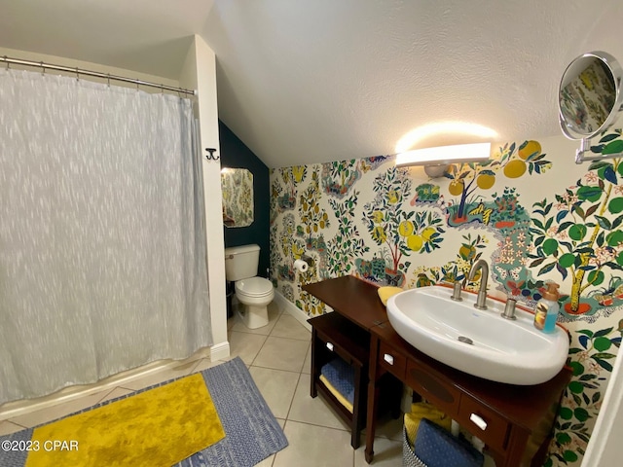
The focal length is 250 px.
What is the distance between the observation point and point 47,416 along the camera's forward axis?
1.43 m

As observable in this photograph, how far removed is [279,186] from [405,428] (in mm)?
2158

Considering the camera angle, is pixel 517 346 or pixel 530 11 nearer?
pixel 530 11

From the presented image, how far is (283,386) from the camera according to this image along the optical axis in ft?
5.49

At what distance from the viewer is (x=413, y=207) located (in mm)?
1378

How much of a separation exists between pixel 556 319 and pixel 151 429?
1.98m

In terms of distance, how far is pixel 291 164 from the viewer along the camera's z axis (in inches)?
91.7

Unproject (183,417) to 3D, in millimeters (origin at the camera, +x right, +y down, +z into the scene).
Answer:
(-747, 1076, 1432)

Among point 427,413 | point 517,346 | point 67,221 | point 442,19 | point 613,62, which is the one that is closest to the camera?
point 613,62

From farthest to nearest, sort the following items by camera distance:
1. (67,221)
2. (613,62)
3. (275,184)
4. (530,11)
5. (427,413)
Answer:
(275,184) → (67,221) → (427,413) → (530,11) → (613,62)

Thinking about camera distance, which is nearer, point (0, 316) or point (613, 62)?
point (613, 62)

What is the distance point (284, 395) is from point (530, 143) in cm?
186

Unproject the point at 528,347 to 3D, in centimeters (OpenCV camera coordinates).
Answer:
(78, 41, 88)

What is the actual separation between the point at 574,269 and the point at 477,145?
57 cm

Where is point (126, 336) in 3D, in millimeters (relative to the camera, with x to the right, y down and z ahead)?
(-1222, 677, 1617)

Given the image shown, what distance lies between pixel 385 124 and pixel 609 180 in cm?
85

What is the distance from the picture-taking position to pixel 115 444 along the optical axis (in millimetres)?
1274

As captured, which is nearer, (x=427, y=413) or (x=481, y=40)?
(x=481, y=40)

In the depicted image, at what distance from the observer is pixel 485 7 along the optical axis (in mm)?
693

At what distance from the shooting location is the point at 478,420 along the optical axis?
0.76m

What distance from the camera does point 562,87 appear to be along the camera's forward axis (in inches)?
24.1

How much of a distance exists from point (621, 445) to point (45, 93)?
2.31 metres

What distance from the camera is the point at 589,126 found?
575 mm
